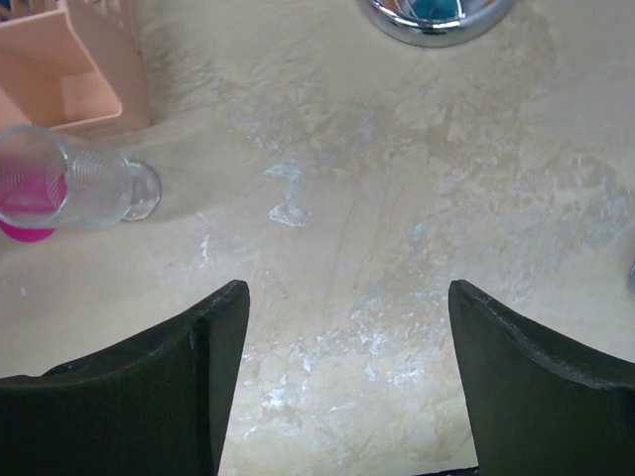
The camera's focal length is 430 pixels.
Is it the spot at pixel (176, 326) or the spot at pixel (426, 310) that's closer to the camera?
the spot at pixel (176, 326)
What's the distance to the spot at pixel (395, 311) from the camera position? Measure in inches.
14.3 inches
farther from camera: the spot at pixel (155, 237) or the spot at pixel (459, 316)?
the spot at pixel (155, 237)
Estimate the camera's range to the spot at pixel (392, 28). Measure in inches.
14.1 inches
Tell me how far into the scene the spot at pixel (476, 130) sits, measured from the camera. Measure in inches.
13.7 inches
